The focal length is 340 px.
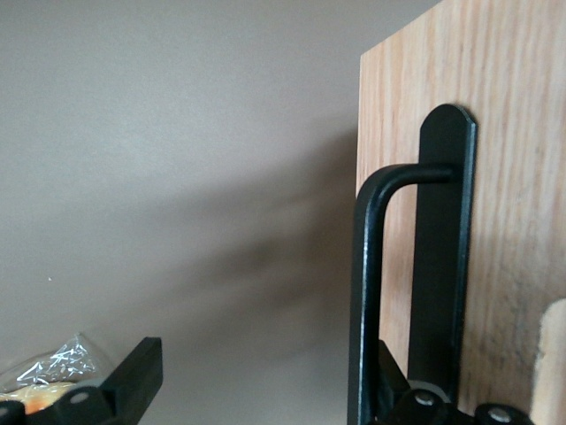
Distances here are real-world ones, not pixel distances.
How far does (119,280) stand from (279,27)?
301mm

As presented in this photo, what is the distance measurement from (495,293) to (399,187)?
4.7 centimetres

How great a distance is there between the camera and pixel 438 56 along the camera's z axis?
135 millimetres

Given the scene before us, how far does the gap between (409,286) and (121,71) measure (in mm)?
315

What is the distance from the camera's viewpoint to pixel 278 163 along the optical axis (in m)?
0.36

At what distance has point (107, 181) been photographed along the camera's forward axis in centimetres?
33.1

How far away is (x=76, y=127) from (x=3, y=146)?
0.06 m

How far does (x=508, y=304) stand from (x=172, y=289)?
319 mm

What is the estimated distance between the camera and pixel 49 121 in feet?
1.03

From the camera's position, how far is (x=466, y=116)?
119 millimetres

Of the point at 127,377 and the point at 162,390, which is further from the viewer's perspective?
the point at 162,390

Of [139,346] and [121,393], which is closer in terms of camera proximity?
[121,393]

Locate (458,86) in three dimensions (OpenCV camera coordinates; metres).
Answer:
(0.064, -0.048, 0.125)

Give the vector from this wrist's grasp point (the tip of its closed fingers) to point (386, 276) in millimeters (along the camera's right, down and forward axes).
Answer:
(62, -23, 5)

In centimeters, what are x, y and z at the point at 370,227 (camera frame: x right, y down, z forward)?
(3.0, 0.3, 11.9)

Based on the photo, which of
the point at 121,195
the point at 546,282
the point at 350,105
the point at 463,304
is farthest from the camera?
the point at 350,105

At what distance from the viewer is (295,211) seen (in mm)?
375

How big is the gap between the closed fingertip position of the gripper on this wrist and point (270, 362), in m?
0.26

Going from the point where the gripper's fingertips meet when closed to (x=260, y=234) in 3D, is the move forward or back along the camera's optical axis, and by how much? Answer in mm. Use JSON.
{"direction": "forward", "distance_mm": 207}

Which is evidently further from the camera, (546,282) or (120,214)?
(120,214)

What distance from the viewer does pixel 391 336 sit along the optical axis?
0.539 feet

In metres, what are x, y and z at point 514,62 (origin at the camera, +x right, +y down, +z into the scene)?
(0.071, -0.048, 0.105)

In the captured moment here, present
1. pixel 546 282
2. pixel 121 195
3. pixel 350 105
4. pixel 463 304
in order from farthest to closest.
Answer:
pixel 350 105, pixel 121 195, pixel 463 304, pixel 546 282

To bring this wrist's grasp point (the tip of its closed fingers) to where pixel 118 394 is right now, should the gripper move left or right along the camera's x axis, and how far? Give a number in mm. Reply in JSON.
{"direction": "left", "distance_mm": 43}

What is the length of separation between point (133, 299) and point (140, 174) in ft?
0.42

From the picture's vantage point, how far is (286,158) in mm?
364

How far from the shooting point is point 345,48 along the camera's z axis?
0.36 metres
